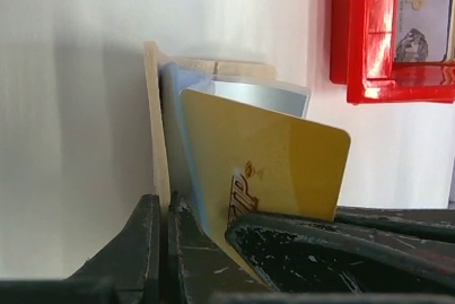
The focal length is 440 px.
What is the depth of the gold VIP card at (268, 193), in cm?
12.8
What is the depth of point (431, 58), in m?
0.334
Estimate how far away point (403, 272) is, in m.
0.106
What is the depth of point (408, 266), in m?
0.104
